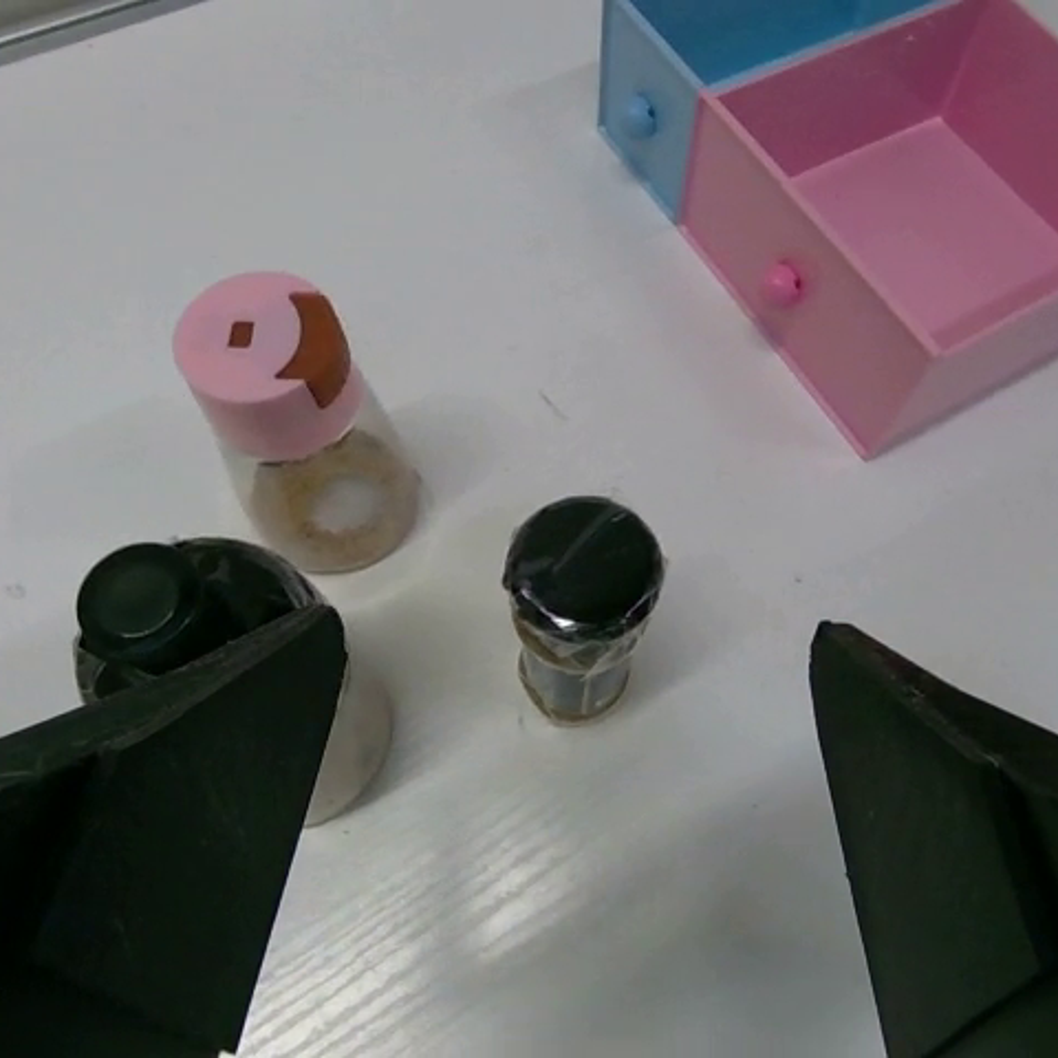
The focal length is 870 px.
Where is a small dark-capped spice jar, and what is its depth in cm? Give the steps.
Position in the image: (585, 571)
Opposite edges: (504, 582), (643, 632)
Apparent size = √((643 - 504)² + (632 - 582)²) = 148 px
Physical size ≈ 3.8 cm
Distance = focal length · physical size / apparent size = 870 · 3.8 / 148 = 22.3 cm
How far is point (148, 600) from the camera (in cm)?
17.8
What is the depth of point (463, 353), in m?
0.373
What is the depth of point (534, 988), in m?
0.274
